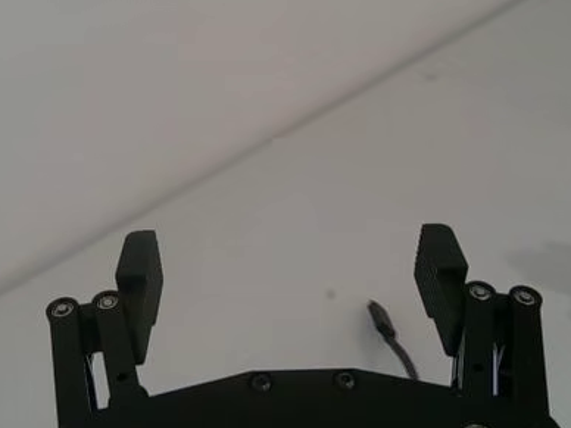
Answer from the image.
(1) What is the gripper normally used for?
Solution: It is used for grasping and holding objects.
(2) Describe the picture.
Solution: An open black two-fingered gripper is above a plain whitish surface, with the end of a dark cable lying between its fingers.
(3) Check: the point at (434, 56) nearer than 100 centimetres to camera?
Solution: yes
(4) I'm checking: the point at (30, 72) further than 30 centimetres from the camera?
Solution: yes
